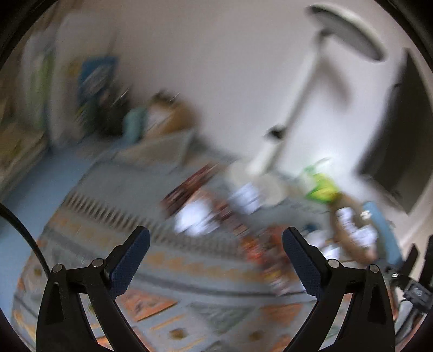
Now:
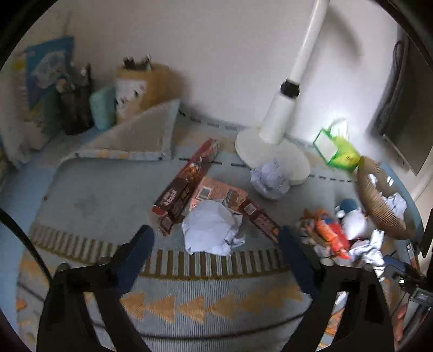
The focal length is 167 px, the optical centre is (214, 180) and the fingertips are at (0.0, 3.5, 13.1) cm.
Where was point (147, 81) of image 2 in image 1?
[171, 114]
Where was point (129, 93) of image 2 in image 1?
[156, 119]
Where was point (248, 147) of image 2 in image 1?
[236, 174]
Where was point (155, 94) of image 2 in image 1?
[175, 123]
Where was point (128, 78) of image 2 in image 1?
[157, 108]
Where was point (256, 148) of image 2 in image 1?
[242, 176]
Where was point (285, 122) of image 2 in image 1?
[270, 159]
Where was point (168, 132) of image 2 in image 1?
[181, 153]
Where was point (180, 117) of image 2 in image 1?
[192, 143]
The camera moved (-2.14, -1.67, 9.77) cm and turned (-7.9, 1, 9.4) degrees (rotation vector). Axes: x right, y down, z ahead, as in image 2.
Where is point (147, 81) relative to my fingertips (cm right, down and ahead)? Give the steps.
Same point in image 1: (171, 114)
Lens distortion: too large to triangulate
Depth ~ 20.1 cm
Right of the camera ~ -10.0 cm
Down from the camera ~ -14.6 cm
Offset = (right, down, depth) - fingertips = (-10.0, -14.6, 20.1) - (0.0, 3.5, 13.1) = (-10.0, -18.1, 7.0) cm
Between the fingers? no
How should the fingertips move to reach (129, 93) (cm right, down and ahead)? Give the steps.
Same point in image 1: (156, 119)
Lens distortion: too large to triangulate
Depth ~ 20.6 cm
Right of the camera ~ -13.1 cm
Down from the camera ~ -13.4 cm
Offset = (right, down, depth) - fingertips = (-13.1, -13.4, 20.6) - (0.0, 3.5, 13.1) = (-13.1, -16.9, 7.5) cm
Between the fingers? no
